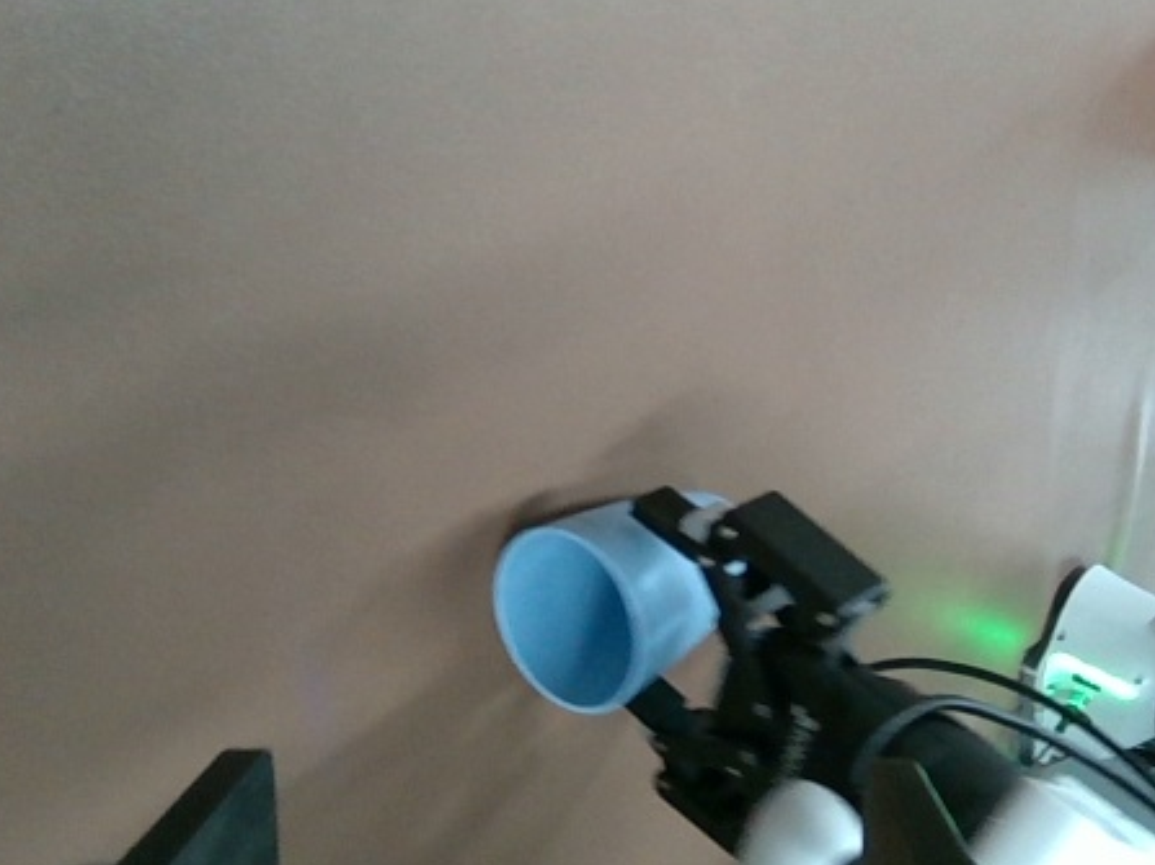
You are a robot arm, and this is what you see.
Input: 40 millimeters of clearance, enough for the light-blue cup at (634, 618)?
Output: No.
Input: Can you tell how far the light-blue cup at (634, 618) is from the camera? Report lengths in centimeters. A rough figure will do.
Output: ~39 centimeters.
